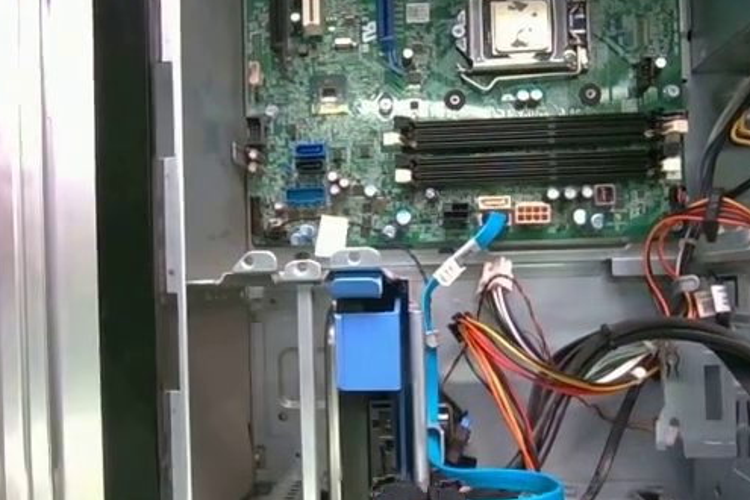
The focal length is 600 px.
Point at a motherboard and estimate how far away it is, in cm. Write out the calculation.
Position in the image: (455, 65)
Opposite edges: (247, 79), (682, 79)
Span in pixels = 682 − 247 = 435 px
Physical span ≈ 24.9 cm
Distance from the camera = focal length × physical span ÷ span in pixels = 600 × 24.9 ÷ 435 = 34.3 cm
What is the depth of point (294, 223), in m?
0.35
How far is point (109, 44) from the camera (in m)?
0.20
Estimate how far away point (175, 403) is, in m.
0.20
